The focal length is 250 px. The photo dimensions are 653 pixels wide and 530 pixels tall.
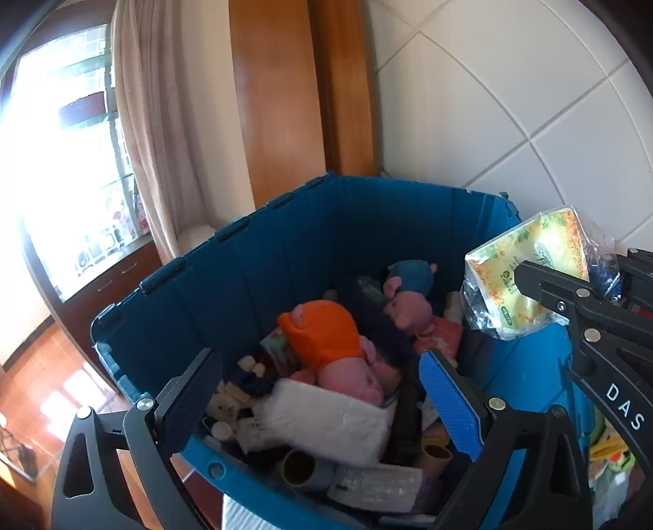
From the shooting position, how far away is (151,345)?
204mm

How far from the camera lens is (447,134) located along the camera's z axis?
50.5 centimetres

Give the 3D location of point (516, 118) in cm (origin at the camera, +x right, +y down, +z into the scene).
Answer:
(45.2, -37.4, 38.5)

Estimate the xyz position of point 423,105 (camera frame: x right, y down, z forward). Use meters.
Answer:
(0.241, -0.423, 0.490)

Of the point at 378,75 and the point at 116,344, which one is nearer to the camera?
the point at 116,344

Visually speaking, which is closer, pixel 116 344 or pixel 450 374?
pixel 450 374

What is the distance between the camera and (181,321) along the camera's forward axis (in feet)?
0.79

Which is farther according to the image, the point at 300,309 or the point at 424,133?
the point at 424,133

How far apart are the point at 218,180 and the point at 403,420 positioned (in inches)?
40.87

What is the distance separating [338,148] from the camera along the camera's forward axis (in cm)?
56.7

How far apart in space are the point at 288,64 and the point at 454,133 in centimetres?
44.0

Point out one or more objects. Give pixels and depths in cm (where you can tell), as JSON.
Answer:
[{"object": "pink tissue pack", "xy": [326, 419]}, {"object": "blue container", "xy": [367, 228], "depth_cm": 53.2}, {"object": "orange plush toy", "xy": [326, 334], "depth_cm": 31.2}, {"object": "blue cap", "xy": [414, 276], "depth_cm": 45.5}]

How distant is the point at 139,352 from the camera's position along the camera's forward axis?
190 millimetres

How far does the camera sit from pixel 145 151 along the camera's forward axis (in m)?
0.65

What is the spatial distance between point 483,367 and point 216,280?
0.37 m

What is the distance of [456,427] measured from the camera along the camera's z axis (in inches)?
2.89

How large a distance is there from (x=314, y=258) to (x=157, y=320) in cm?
30.6

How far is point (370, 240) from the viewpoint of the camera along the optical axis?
1.783 feet
